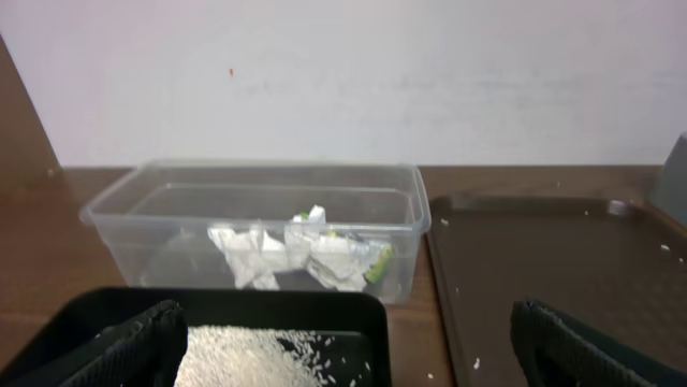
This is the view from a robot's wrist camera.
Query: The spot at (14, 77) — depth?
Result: 56.3 cm
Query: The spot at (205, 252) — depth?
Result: 32.1 cm
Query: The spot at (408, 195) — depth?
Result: 39.1 cm
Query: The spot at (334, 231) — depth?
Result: 29.3 cm
